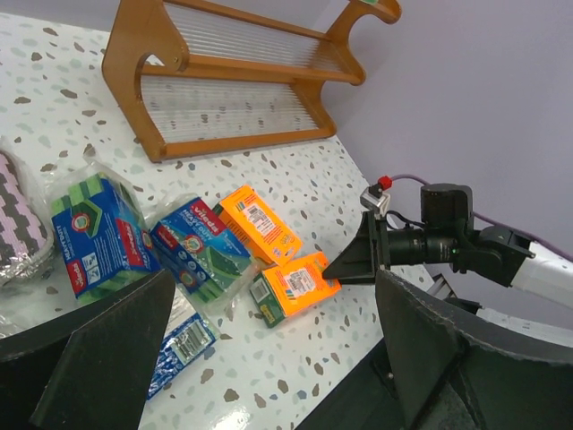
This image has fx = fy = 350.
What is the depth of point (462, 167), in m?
0.778
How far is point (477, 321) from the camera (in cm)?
9.0
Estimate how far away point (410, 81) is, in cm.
80.7
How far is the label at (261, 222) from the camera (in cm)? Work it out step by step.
Actual span: about 5.0 cm
Endpoints: (248, 207), (270, 232)
Apparent span = sqrt((270 - 248)^2 + (232 - 207)^2) = 33 px
Distance from the camera = focal length * actual span / apparent span = 350 * 5.0 / 33 = 53.0 cm
